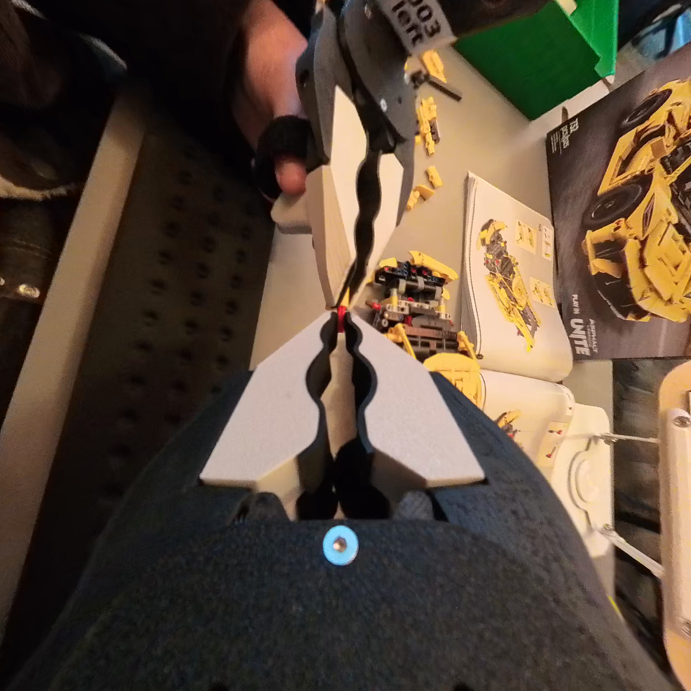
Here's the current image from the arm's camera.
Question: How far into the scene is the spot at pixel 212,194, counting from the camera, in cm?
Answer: Around 22.0cm.

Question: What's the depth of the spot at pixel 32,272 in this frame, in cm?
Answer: Maybe 20.0cm.

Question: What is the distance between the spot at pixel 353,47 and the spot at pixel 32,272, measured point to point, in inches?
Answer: About 9.7in apart.

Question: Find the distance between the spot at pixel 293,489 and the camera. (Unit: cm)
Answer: Roughly 7.0cm.

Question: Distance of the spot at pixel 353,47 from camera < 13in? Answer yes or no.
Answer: yes

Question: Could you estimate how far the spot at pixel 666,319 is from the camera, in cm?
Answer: The spot at pixel 666,319 sits about 36.0cm away.

